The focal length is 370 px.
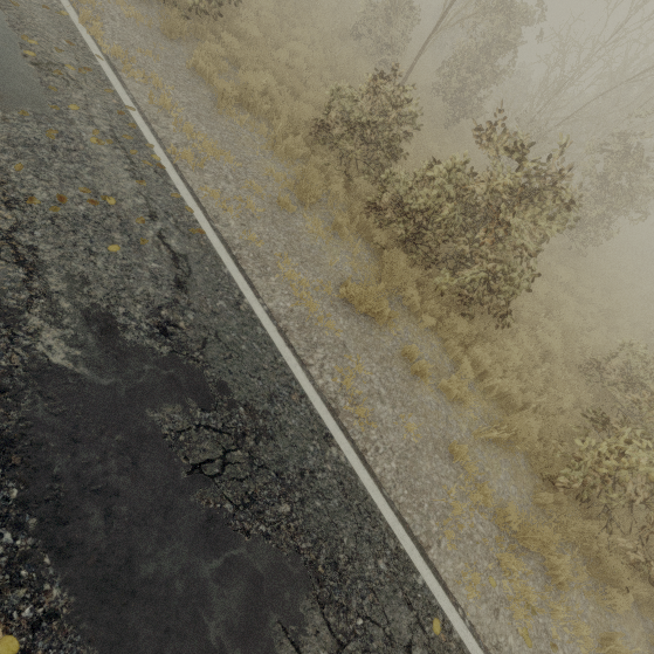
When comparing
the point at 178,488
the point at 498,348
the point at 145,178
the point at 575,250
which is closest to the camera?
the point at 178,488

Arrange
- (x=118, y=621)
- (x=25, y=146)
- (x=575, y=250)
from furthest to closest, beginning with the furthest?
(x=575, y=250), (x=25, y=146), (x=118, y=621)

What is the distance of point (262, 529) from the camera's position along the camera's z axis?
388 cm

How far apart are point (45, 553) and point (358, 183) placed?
896cm

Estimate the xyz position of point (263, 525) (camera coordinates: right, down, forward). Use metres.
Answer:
(-0.67, 2.13, 3.90)

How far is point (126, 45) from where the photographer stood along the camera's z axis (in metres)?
8.33

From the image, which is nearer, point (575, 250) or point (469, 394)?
point (469, 394)

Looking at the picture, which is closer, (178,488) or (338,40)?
(178,488)

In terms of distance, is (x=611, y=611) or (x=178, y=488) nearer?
(x=178, y=488)

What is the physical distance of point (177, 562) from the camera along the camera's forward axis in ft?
11.1

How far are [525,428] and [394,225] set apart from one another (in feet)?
15.1

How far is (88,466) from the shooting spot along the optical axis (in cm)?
349

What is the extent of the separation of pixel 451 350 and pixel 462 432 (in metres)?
1.81

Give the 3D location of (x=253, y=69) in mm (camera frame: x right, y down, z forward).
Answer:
(-1944, -6802, 10349)

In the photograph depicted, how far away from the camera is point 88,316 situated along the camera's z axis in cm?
432

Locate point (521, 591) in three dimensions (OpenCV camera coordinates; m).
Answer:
(2.78, 3.80, 5.12)

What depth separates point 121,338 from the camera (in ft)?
14.3

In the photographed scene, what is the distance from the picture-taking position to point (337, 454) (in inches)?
192

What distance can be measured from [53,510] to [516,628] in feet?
18.8

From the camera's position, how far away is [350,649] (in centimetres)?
361

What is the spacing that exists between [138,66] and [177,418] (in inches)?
307

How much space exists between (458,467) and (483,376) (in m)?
2.49

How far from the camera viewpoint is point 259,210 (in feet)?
23.6
